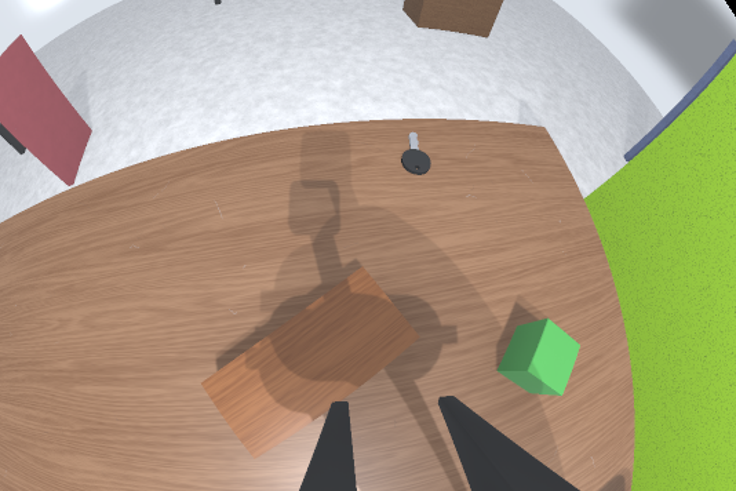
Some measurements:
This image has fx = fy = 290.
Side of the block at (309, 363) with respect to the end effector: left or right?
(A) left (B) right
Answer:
A
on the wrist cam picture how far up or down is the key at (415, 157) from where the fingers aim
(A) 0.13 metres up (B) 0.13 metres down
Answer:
A
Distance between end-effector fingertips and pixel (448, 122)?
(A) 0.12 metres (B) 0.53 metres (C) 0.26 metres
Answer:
C
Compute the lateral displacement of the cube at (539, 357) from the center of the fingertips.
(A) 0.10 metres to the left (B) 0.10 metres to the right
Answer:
B
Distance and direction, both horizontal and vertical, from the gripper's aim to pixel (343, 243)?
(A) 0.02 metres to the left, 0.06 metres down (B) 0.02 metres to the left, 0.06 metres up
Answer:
B
